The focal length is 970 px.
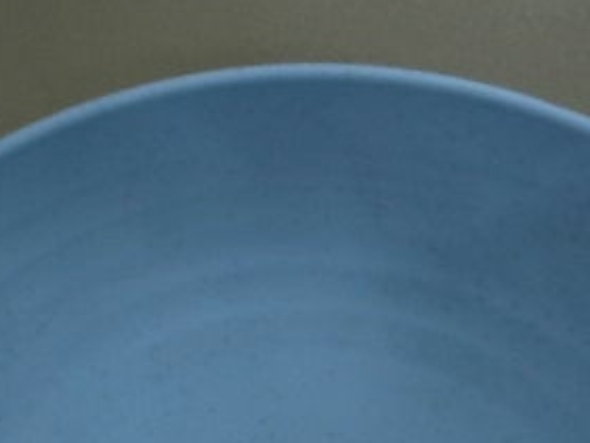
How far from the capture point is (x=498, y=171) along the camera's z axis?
16.7cm

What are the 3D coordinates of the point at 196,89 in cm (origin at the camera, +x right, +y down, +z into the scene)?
(-1.7, -2.2, 16.2)

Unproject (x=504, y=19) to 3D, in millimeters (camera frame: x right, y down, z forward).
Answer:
(41, -40, 192)

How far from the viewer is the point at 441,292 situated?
0.178 metres

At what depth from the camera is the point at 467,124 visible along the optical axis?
0.164 meters

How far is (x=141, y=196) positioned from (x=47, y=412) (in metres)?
0.044

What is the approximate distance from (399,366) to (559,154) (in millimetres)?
48

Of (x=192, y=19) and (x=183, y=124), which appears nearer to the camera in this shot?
(x=183, y=124)

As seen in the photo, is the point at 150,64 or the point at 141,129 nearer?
the point at 141,129

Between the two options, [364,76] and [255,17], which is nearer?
[364,76]

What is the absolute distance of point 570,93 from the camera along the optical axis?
0.189 m

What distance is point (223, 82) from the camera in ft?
0.532

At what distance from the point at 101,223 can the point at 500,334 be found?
0.245ft

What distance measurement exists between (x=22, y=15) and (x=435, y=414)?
0.113 meters

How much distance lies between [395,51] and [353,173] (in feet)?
0.106

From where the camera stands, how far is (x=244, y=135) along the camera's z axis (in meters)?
0.169

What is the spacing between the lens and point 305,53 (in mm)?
192

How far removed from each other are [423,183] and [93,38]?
7.3cm

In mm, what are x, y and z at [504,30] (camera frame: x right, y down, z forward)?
(41, -38, 191)

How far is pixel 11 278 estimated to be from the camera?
0.562 feet

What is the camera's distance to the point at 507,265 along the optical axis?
175mm
